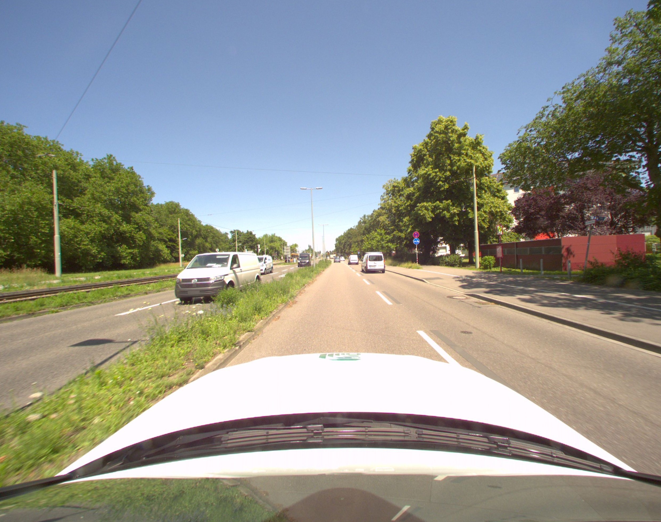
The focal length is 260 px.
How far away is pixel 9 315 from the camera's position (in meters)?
8.35

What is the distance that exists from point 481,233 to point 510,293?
75.2ft

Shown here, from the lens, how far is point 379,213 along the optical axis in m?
54.5

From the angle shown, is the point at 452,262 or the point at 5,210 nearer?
the point at 452,262

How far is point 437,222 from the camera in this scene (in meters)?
28.8

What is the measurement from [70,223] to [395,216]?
48.8 metres

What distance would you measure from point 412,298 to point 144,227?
57.9 meters

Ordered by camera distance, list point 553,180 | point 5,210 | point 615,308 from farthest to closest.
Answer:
point 5,210, point 553,180, point 615,308

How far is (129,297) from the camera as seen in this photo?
41.9ft

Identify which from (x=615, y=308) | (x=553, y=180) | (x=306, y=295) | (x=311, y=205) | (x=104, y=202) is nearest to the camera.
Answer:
(x=615, y=308)

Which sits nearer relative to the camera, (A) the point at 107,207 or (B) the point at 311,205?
(B) the point at 311,205

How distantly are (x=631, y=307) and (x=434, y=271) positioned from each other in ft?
46.7

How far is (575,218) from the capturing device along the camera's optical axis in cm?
2662

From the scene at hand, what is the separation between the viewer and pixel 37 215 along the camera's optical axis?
32341mm

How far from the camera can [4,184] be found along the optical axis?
111 ft

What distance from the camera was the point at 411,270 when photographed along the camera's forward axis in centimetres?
2224

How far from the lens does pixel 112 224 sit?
43711 mm

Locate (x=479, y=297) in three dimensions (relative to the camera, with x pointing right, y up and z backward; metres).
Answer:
(5.24, -1.27, -8.92)

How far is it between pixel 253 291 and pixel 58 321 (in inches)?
222

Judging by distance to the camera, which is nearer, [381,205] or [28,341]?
[28,341]

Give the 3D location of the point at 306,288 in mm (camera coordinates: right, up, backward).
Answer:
(-1112, -1294, -12347)

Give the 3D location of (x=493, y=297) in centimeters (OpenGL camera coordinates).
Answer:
(531, -116, -828)

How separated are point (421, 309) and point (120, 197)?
193ft
